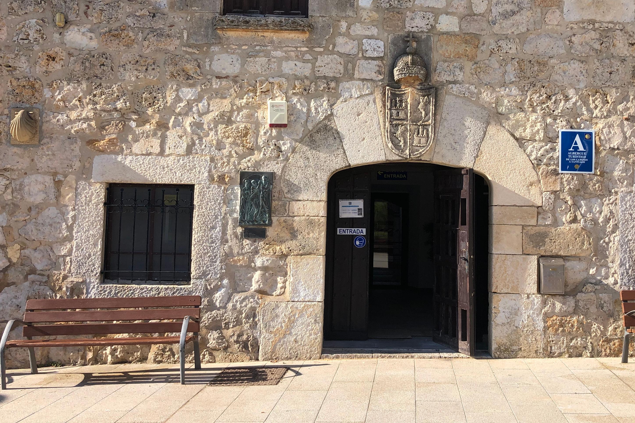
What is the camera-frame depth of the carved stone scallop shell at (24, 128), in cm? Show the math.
Edge pixels: (25, 108), (25, 144)
Real span across the view ≈ 31.7 cm
Span in the image = 144 − 108 = 36 px
Focal length ≈ 600 px
Depth = focal length × real span / span in the image = 600 × 31.7 / 36 = 528.3 cm
